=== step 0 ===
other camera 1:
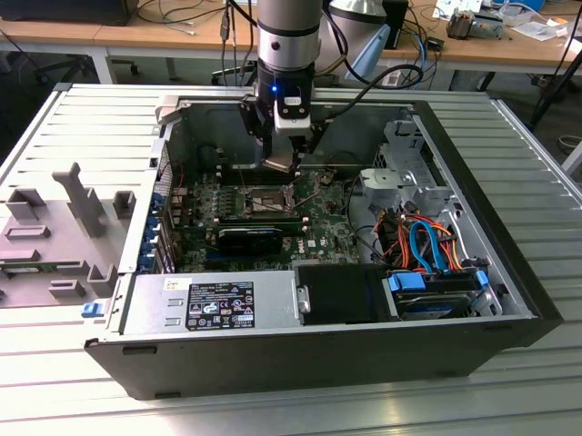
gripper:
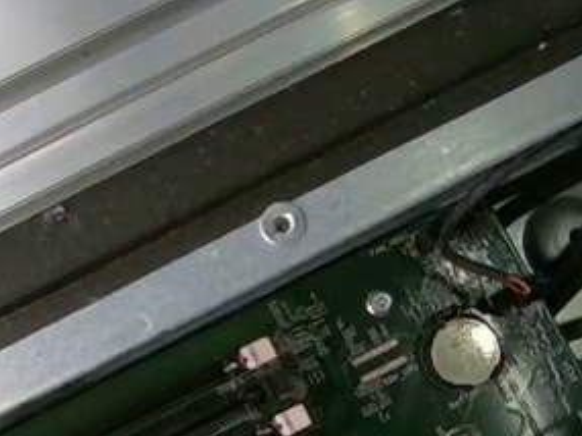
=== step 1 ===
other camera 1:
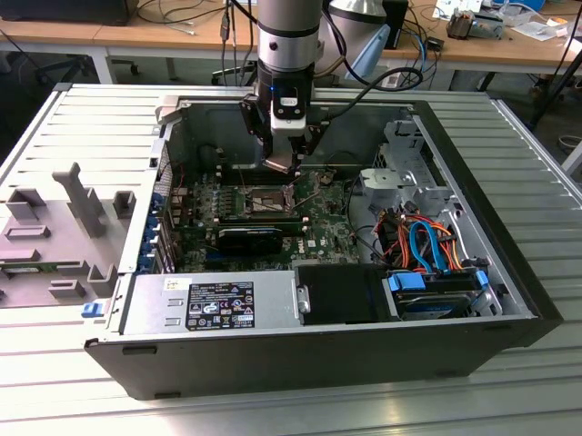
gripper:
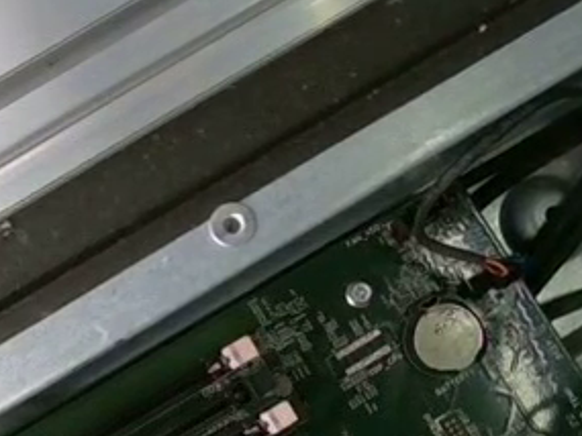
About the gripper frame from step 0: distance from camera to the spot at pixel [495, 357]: 24 cm
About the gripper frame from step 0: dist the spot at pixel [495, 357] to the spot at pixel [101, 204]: 17 cm
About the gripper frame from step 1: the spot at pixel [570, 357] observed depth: 24 cm
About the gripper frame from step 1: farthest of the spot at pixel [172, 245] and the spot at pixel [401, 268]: the spot at pixel [401, 268]
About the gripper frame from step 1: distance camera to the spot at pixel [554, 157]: 27 cm
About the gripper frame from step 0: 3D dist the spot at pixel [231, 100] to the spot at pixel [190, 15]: 3 cm
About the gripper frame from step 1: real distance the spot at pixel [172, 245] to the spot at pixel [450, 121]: 4 cm
